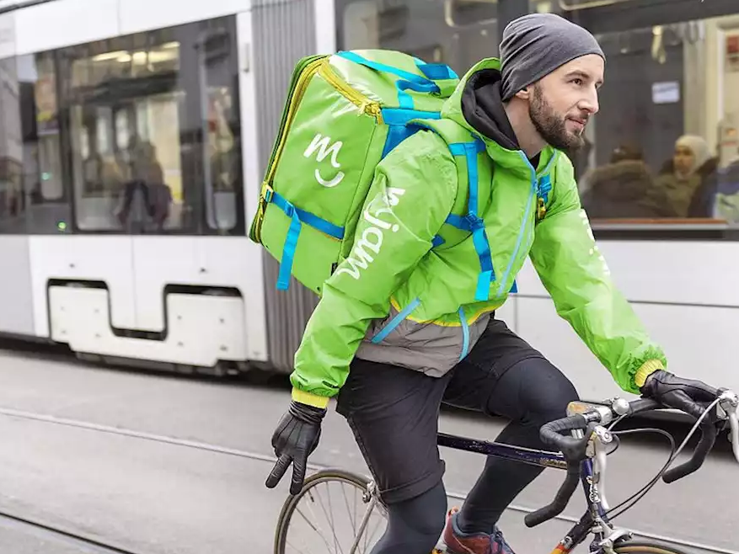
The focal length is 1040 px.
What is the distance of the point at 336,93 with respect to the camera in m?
2.66

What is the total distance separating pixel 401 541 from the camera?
2651mm

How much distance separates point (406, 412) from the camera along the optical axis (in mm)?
2573

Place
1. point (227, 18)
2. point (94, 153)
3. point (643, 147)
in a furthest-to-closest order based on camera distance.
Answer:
point (94, 153) → point (227, 18) → point (643, 147)

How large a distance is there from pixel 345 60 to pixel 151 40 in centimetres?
563

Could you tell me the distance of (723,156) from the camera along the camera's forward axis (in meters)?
5.26

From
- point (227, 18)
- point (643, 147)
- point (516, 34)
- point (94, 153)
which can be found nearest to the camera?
point (516, 34)

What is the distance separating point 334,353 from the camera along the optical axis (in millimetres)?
2374

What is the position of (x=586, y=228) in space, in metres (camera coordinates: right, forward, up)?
(0.58, 2.77, 0.13)

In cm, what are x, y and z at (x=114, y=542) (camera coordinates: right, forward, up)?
(-105, 435, -110)

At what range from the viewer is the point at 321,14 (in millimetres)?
6799

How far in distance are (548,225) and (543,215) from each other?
33mm

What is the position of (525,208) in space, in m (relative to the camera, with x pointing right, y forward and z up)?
(0.38, 2.50, 0.17)

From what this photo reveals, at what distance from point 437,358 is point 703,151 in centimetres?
330

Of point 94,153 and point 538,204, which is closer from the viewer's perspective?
point 538,204

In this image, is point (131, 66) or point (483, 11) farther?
point (131, 66)

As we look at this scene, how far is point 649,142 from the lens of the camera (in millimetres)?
5552

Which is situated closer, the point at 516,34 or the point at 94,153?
the point at 516,34

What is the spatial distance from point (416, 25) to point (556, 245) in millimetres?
3950

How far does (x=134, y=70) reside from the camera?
8261 mm

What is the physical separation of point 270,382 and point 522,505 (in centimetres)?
380

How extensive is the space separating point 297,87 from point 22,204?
7343mm

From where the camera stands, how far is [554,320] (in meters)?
5.81
